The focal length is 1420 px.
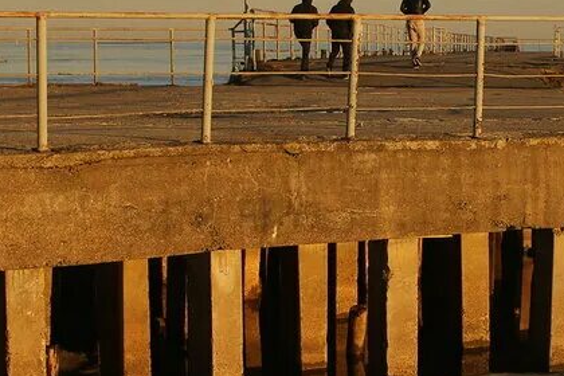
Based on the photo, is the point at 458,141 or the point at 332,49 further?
the point at 332,49

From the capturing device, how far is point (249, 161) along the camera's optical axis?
10.5 m

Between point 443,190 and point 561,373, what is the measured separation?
1.91m

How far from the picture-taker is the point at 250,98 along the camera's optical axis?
57.3 feet

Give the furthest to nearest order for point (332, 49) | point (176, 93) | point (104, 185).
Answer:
1. point (332, 49)
2. point (176, 93)
3. point (104, 185)

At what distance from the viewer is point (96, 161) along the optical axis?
394 inches

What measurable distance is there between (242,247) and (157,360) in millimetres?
2379

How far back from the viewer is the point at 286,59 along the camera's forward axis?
2962 cm

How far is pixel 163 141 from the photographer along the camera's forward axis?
11.0 metres

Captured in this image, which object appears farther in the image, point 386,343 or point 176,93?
point 176,93

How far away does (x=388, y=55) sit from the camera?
3667 cm

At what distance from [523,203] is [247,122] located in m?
2.96

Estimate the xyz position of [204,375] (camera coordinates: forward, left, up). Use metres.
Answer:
(10.65, 0.57, -1.39)

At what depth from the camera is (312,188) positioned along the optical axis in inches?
425

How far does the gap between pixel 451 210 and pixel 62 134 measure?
10.5 ft

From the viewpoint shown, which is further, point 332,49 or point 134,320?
point 332,49

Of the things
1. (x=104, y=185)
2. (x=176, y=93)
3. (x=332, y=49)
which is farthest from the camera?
(x=332, y=49)

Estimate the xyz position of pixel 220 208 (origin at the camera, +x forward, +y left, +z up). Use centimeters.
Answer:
(1047, 44, -15)

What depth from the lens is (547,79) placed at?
74.9ft

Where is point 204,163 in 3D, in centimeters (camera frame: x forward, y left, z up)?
(1039, 56, 18)

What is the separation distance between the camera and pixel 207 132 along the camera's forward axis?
10.6 meters

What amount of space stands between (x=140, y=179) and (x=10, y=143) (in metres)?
1.24

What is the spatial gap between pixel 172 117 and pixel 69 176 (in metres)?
3.91
